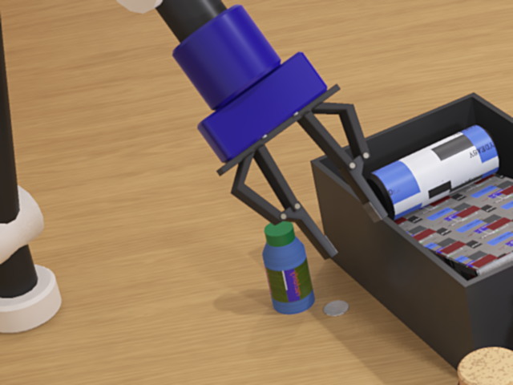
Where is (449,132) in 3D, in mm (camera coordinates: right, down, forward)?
(204, -63, 2002)

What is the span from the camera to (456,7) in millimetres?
2450

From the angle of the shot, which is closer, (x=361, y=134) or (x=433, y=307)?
(x=361, y=134)

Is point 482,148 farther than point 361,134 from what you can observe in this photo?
Yes

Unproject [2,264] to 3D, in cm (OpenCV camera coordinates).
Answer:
(-26.3, 7.4, 196.0)

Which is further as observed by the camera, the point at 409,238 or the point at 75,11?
the point at 75,11

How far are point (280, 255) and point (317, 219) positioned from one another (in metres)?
0.187

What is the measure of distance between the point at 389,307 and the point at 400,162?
0.147 metres

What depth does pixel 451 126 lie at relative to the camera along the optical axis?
2.000 m

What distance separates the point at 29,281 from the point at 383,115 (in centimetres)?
50.3

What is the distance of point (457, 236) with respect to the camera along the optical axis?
183.6 cm

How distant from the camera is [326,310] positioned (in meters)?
1.917

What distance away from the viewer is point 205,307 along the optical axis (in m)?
1.965

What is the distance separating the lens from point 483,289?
5.620ft

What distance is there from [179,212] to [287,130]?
7.70 inches

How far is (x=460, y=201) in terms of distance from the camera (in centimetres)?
190.9

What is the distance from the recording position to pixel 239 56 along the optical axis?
156.0 centimetres
